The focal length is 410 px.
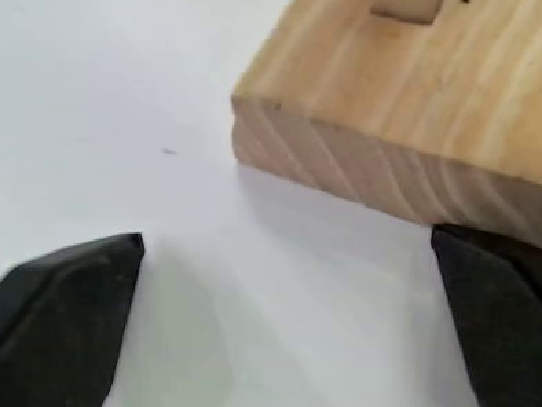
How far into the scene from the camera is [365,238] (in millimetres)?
102

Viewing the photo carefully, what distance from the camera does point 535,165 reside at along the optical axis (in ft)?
0.242

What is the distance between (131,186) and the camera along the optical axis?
0.367ft

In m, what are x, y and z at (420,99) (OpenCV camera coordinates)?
(0.029, -0.020, 0.083)

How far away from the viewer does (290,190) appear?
0.359 ft

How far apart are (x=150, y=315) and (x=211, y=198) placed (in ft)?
0.109

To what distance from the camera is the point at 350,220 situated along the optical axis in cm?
10.4

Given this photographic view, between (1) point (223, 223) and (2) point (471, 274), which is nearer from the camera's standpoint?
(2) point (471, 274)

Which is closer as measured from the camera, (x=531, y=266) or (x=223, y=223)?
(x=531, y=266)

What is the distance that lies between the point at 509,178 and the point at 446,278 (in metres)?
0.024

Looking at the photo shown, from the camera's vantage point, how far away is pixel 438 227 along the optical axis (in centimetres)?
9.4

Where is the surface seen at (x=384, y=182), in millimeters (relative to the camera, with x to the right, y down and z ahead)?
(25, -5, 93)

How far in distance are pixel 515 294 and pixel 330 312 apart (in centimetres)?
4.0

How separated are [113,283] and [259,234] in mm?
38

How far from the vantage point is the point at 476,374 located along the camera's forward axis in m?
0.071

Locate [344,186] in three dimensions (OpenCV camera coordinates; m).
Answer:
(0.018, -0.004, 0.101)

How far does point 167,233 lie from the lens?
4.16 inches

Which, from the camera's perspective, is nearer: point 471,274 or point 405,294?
point 471,274

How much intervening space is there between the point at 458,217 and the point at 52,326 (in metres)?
0.080

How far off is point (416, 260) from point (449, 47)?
0.152ft

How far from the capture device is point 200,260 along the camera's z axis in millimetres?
102
